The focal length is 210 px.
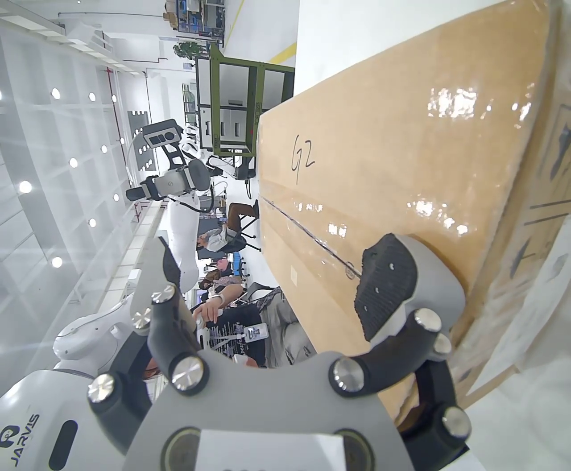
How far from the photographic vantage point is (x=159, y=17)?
4.591m

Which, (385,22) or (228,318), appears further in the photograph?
(228,318)

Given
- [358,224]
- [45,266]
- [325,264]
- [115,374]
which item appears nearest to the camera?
[115,374]

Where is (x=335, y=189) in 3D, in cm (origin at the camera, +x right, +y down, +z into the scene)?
(3.8, -2.6, 14.1)

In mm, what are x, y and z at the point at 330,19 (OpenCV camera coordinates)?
(101, -393, 370)

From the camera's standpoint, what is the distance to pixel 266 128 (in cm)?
27.1

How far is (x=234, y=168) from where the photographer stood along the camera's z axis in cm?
314.4

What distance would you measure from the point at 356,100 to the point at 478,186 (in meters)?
0.076

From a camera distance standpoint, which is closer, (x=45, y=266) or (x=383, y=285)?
(x=383, y=285)

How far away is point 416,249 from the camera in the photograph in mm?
74

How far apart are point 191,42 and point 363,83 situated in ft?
22.046

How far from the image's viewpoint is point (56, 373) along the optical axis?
14.48 inches

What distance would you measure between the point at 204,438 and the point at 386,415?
42 mm

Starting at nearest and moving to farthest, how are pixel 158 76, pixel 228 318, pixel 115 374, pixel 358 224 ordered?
pixel 115 374 → pixel 358 224 → pixel 228 318 → pixel 158 76

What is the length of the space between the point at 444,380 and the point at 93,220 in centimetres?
657.8

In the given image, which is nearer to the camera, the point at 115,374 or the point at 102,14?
the point at 115,374

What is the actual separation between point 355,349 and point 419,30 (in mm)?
337

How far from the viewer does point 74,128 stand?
177.03 inches

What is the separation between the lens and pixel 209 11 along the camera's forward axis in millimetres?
4279

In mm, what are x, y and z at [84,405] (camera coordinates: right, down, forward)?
(-326, 299, 328)

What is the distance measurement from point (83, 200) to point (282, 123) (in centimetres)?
630.3

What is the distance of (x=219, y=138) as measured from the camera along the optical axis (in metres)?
1.734

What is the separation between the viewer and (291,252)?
241 mm
